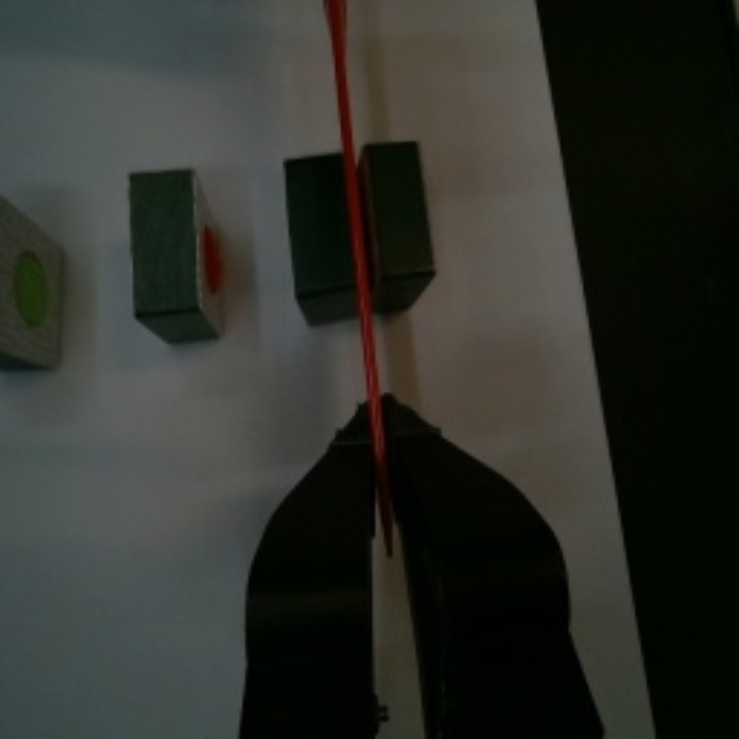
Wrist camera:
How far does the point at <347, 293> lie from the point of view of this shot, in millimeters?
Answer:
around 137 mm
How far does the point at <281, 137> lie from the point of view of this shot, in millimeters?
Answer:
around 177 mm
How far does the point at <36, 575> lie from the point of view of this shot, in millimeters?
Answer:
around 152 mm
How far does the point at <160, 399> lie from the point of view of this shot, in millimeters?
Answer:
around 162 mm
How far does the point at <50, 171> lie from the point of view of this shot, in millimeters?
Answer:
around 168 mm
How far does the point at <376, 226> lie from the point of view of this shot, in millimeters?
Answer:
around 134 mm
